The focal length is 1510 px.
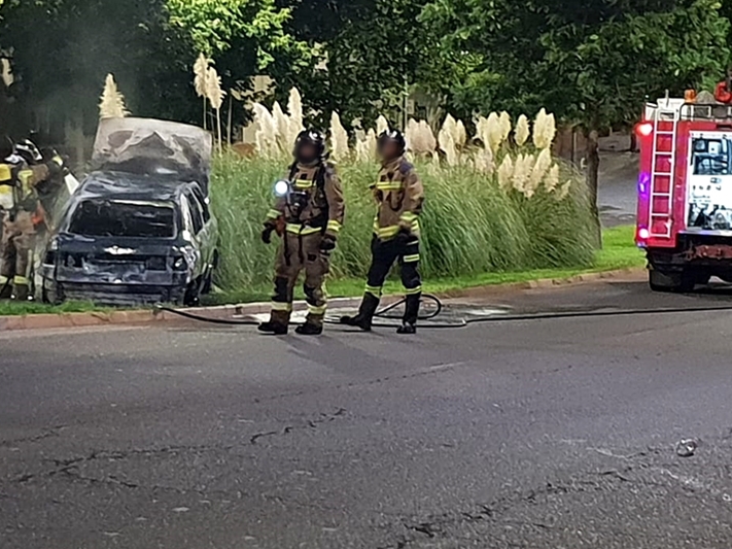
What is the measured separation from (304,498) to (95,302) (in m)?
8.15

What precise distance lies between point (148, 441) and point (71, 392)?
1.69 metres

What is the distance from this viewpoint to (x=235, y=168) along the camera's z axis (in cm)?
1881

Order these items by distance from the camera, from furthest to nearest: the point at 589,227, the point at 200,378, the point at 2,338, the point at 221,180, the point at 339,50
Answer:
the point at 339,50 > the point at 589,227 > the point at 221,180 > the point at 2,338 > the point at 200,378

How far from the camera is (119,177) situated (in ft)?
53.2

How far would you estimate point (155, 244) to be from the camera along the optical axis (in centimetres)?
1531

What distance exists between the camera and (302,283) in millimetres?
18423

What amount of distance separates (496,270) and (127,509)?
15095 millimetres

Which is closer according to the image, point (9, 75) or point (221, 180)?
point (221, 180)

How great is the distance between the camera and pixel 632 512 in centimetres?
748

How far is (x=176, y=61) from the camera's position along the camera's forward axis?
1079 inches

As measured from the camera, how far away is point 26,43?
28.0m

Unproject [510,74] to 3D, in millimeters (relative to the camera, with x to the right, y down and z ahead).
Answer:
(2633, -3654, 27692)

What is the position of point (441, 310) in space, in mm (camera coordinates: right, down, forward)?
(835, 401, 16843)

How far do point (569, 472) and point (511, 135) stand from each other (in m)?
18.7

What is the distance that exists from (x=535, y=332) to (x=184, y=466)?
7.53m

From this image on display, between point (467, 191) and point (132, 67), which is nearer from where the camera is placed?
point (467, 191)

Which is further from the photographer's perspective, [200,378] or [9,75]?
[9,75]

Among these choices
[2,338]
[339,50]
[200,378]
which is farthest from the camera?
[339,50]

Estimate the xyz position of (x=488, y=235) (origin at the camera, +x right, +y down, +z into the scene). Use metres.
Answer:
(1.74, -0.56, 21.54)

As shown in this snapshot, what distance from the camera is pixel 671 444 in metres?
9.25

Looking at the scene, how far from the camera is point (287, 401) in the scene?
1014 cm

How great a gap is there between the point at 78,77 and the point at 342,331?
49.1 ft
